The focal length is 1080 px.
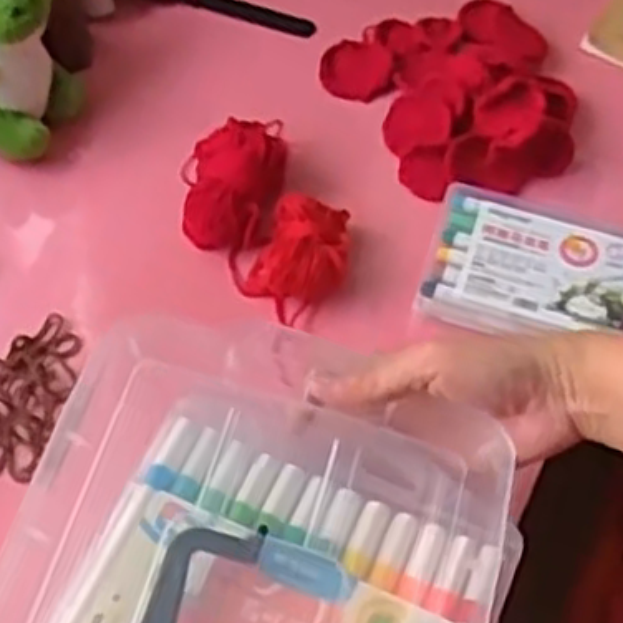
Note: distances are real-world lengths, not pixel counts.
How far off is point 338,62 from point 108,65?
178mm

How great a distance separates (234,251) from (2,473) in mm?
201

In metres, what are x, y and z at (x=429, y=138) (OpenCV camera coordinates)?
(0.081, -0.118, 0.741)

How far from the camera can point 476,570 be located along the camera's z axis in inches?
19.85

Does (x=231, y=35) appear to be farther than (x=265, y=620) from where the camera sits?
Yes

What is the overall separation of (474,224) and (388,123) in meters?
0.11

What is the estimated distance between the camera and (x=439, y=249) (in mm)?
679

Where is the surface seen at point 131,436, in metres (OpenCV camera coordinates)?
(-0.086, 0.060, 0.515)

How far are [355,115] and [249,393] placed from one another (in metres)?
0.33

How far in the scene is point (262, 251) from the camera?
683mm

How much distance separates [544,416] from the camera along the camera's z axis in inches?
19.97

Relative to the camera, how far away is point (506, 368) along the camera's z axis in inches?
19.75

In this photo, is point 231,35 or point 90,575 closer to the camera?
point 90,575

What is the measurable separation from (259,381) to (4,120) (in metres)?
0.30

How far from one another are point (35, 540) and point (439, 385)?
196mm

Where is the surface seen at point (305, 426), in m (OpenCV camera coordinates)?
(-0.003, 0.056, 0.523)

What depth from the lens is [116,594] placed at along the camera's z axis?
49.4 cm

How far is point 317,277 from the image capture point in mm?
662

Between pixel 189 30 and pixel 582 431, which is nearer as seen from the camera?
pixel 582 431

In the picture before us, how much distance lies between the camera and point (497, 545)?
1.685 ft

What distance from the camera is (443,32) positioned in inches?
31.78
